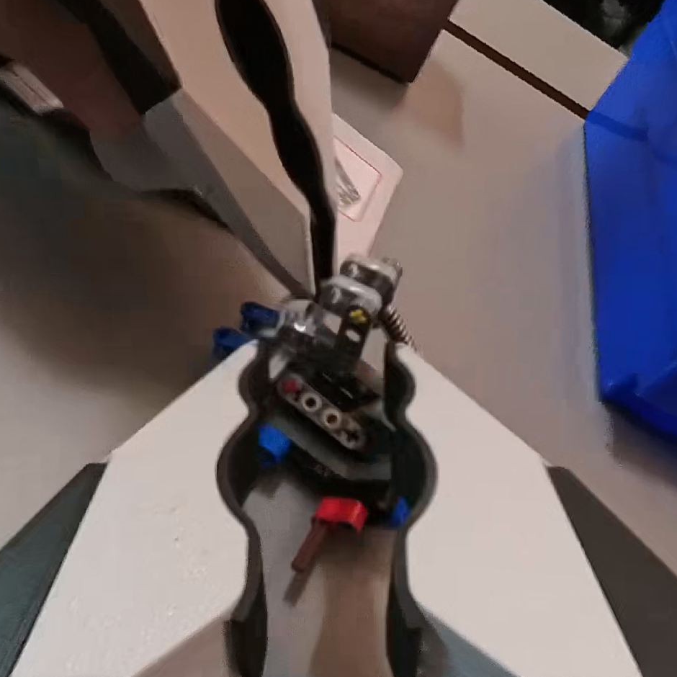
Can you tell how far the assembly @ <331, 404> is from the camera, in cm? roughly 16.5 cm
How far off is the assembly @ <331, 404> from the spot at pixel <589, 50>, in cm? roughly 51.8 cm
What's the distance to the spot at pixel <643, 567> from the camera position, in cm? roughly 7.4 cm
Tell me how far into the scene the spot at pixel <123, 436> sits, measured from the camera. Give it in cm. roughly 16.7 cm
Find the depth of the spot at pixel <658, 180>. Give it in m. roughly 0.305 m
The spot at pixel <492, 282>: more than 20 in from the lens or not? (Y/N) N
